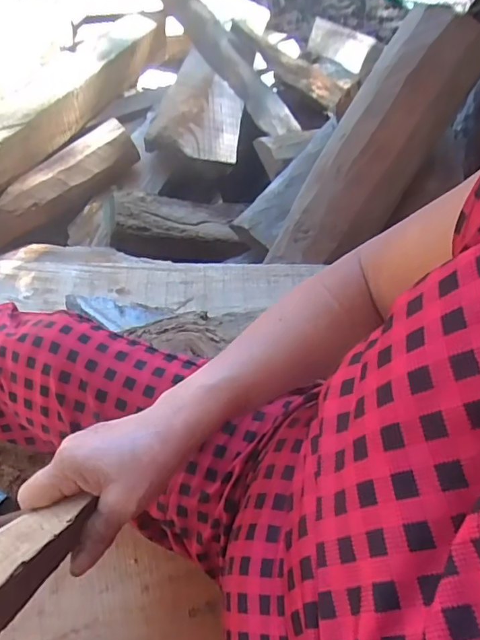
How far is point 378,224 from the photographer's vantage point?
0.873 m

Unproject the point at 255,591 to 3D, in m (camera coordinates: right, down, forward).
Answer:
(0.010, 0.176, 0.323)

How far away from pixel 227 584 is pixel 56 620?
25.7cm

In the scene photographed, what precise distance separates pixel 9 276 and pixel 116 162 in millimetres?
406

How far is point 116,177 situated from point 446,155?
27.02 inches

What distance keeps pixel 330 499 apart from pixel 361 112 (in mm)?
723

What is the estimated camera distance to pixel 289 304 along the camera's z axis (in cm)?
38.8

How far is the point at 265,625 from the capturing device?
0.307 meters

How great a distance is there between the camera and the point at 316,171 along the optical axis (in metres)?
0.854

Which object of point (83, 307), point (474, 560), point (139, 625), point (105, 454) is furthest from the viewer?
point (83, 307)

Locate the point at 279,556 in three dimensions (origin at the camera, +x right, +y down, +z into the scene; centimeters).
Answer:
(2.5, 15.2, 32.2)

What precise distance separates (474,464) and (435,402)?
2.8 cm

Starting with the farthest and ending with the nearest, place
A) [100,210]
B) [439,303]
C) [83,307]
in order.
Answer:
[100,210]
[83,307]
[439,303]

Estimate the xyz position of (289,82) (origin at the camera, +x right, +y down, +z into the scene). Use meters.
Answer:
(0.129, -0.625, 1.361)

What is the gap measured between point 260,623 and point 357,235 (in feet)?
2.180

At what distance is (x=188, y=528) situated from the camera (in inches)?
17.52

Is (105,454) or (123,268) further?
(123,268)

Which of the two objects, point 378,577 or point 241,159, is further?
point 241,159

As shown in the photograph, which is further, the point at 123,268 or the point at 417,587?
the point at 123,268

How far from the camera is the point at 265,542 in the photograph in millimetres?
336

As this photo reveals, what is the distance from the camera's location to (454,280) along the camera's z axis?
0.753 feet

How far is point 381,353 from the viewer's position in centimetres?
25.1

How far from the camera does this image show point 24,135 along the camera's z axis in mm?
1055
